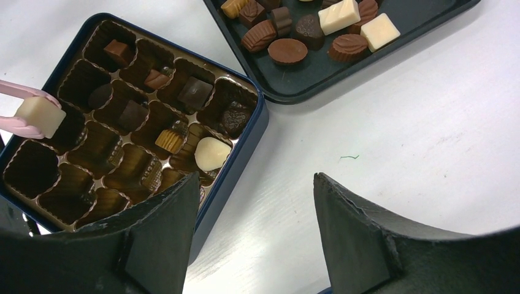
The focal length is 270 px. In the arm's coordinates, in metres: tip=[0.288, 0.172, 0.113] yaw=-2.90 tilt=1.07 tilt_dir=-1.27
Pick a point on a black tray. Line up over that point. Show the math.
Black tray: at (289, 84)
Going straight down, the gripper lands at: (268, 185)
Error right in the image ≈ 0.023 m
Error up in the image ≈ 0.100 m
Image right, in the arm's axes = (cos(yaw), sin(yaw)) = (cos(-2.90), sin(-2.90)) = (-0.971, -0.239)
Image up, in the arm's axes = (-sin(yaw), cos(yaw)) = (0.239, -0.971)
Move = error right × image right + error up × image up = 0.023 × (-0.971, -0.239) + 0.100 × (0.239, -0.971) = (0.002, -0.103) m
Goal = tip + move = (0.288, 0.172) + (0.002, -0.103) = (0.290, 0.069) m
Distance to move = √(0.002² + (-0.103)²) = 0.103 m
Lined up before moving (within 0.02 m)? 0.103 ≥ 0.02, so no
